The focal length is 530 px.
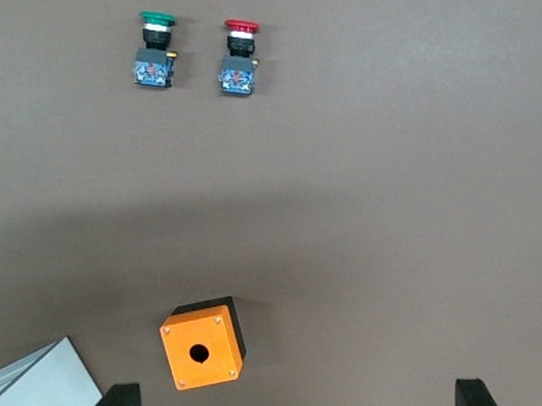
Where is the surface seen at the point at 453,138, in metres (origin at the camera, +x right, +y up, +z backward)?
(0.211, 0.075, -0.596)

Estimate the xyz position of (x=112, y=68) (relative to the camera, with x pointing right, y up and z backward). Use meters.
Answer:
(-0.178, 0.153, -0.626)

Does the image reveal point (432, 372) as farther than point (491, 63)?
Yes

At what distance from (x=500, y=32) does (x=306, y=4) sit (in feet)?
0.723

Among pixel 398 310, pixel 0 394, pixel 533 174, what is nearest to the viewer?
pixel 0 394

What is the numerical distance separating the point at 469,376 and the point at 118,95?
0.541 metres

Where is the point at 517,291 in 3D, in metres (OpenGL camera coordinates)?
(0.300, -0.108, -0.618)

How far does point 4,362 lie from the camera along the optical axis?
2.309ft

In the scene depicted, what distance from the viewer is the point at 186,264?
65.8 cm

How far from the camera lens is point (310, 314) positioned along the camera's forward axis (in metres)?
0.652

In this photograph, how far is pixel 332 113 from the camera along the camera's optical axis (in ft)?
1.992

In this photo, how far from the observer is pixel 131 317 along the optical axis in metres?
0.677

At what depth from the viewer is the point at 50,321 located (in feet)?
2.261

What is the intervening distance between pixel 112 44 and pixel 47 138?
133 mm

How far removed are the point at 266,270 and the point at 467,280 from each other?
0.243 metres

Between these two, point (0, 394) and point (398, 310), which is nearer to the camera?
point (0, 394)

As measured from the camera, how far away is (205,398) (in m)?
0.686

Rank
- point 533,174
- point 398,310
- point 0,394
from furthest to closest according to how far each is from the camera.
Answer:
point 398,310
point 533,174
point 0,394

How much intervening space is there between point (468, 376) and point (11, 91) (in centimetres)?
64.2

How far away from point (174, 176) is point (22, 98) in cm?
19.3

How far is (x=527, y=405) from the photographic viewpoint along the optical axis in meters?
0.641

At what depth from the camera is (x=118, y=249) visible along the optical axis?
664 millimetres
